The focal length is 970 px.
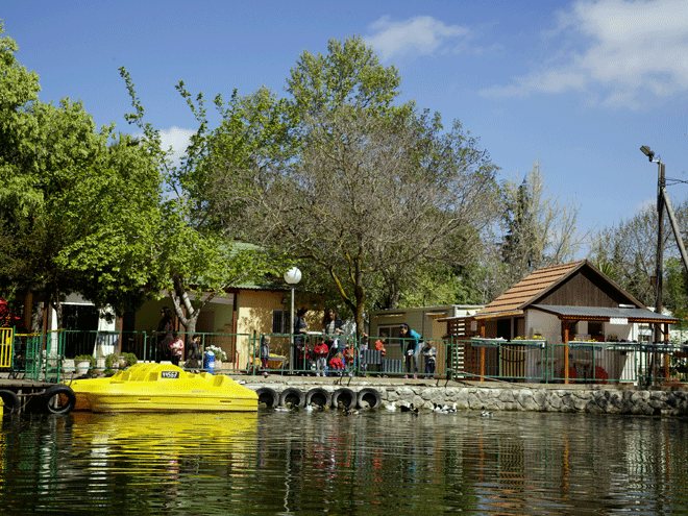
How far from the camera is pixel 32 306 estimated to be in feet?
121

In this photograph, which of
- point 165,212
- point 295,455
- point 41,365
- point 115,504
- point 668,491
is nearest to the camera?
point 115,504

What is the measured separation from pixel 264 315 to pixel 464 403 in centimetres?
1403

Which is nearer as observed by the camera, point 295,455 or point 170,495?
point 170,495

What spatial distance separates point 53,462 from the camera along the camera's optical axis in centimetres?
1256

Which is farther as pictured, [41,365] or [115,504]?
[41,365]

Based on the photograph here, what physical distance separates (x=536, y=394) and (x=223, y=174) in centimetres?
1583

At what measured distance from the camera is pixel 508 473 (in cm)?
1283

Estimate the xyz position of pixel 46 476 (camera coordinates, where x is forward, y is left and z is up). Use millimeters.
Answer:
(11117, 3402, -2503)

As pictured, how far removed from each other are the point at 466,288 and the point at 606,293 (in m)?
21.3

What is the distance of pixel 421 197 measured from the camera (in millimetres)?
36344

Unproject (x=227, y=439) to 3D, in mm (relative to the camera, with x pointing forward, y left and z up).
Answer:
(16516, 1974, -3080)

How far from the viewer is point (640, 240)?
63062mm

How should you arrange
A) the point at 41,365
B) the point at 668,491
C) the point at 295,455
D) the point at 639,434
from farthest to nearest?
the point at 41,365, the point at 639,434, the point at 295,455, the point at 668,491

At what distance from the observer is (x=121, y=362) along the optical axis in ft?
95.1

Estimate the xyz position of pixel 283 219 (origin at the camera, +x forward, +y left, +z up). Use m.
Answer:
(35.44, 2.22, 1.41)

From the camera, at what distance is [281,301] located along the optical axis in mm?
39969

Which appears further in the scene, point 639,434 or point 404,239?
point 404,239

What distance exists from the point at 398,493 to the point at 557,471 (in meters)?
3.52

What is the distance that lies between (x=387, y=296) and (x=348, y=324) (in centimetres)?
435

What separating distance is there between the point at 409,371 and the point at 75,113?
18.4 meters

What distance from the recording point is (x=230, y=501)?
969 centimetres

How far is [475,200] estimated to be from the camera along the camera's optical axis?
129 ft
